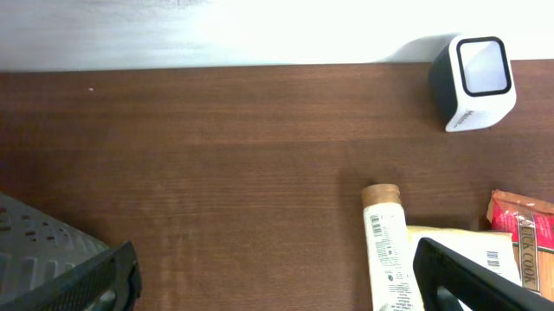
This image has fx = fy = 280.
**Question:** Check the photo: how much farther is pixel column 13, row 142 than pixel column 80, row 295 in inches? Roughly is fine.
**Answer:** Approx. 14 inches.

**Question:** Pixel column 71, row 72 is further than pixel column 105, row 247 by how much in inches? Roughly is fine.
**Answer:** Approx. 6 inches.

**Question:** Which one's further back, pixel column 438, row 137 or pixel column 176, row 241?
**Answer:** Pixel column 438, row 137.

